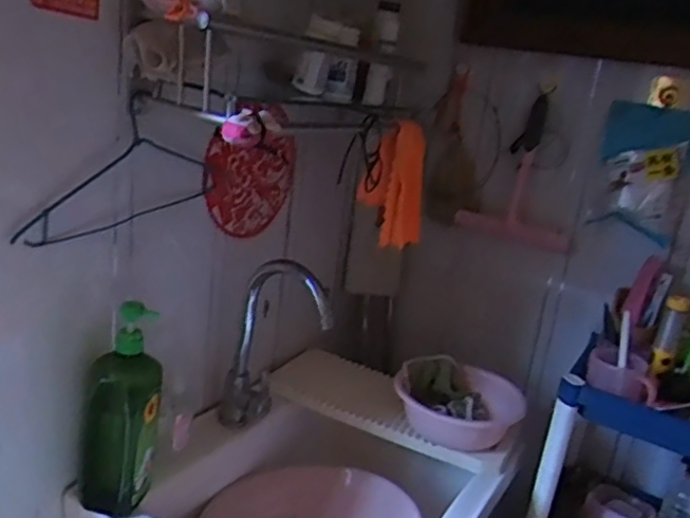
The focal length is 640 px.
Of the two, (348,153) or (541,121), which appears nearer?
(348,153)

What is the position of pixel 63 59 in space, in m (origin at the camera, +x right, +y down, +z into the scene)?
(-0.320, -0.226, 0.728)

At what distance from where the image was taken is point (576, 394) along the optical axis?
1.028m

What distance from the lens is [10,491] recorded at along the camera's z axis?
811mm

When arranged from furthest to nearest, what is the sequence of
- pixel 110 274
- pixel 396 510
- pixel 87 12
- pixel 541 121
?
pixel 541 121, pixel 396 510, pixel 110 274, pixel 87 12

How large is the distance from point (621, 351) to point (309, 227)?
61.4cm

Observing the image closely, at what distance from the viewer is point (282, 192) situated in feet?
3.828

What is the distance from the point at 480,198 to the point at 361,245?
0.909 feet

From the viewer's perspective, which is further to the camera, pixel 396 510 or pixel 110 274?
pixel 396 510

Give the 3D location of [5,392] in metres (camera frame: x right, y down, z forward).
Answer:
(-0.415, 0.163, 0.782)

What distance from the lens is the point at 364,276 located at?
4.799ft

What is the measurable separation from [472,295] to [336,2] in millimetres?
670

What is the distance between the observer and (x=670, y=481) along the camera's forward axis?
128.1 centimetres

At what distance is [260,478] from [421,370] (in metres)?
0.351

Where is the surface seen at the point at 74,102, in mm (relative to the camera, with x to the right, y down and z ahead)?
(-319, -185, 754)

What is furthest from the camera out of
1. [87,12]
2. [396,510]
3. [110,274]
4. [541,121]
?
[541,121]

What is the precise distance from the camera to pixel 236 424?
3.682 ft

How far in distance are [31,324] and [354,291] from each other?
2.663 feet

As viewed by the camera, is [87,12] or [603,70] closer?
[87,12]

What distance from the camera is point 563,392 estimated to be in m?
1.045

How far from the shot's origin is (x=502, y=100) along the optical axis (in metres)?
1.270

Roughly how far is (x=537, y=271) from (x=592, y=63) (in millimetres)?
433

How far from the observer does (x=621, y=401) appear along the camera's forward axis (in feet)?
3.279
